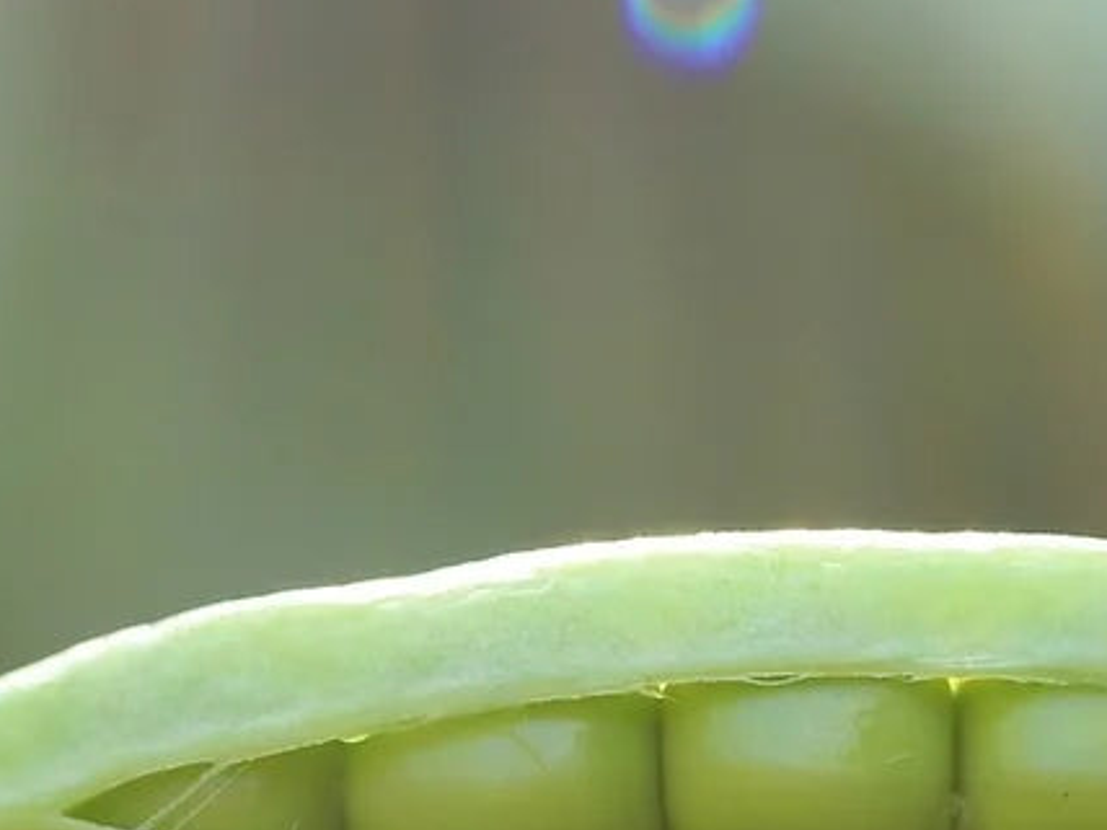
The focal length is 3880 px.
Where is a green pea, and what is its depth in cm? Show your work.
Pixel: (510, 792)
Edge pixels: (345, 802), (658, 782)
Apparent size = sqrt((658 - 345)^2 + (802 - 782)^2) = 314 px
Actual size ≈ 1.0 cm
Distance from the camera = focal length * actual size / apparent size = 3880 * 1.0 / 314 = 12.4 cm
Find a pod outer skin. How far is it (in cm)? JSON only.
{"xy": [797, 637], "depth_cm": 12.1}
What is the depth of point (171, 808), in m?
0.12
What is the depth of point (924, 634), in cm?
12.2
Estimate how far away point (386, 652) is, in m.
0.12
